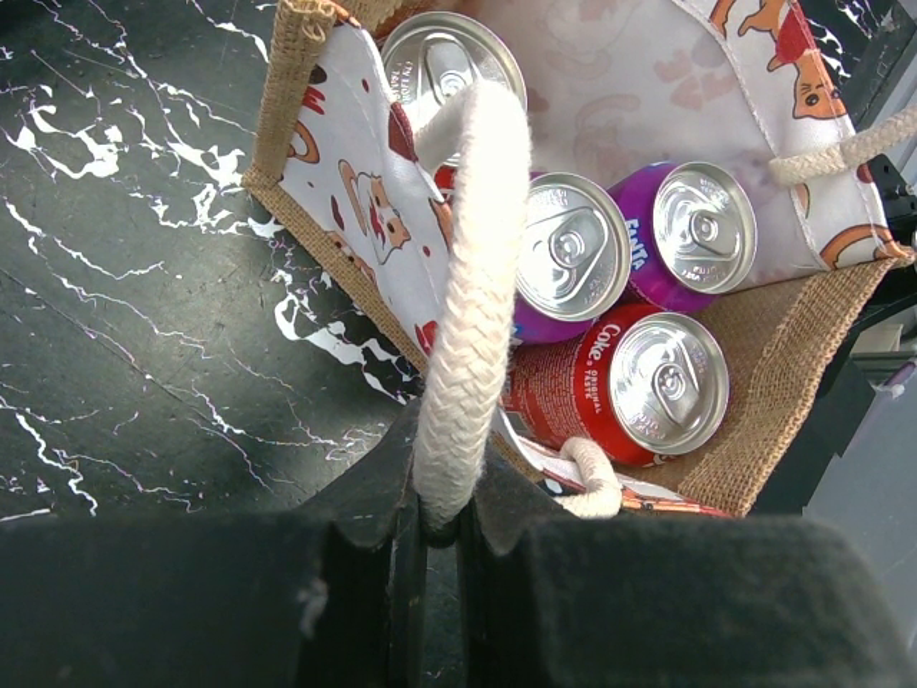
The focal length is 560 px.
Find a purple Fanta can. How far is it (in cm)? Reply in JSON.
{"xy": [689, 215], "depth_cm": 22.0}
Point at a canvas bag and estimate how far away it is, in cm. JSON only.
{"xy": [778, 330], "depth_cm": 21.8}
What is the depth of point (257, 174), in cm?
25.4
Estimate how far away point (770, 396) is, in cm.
20.3
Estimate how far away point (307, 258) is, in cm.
27.7
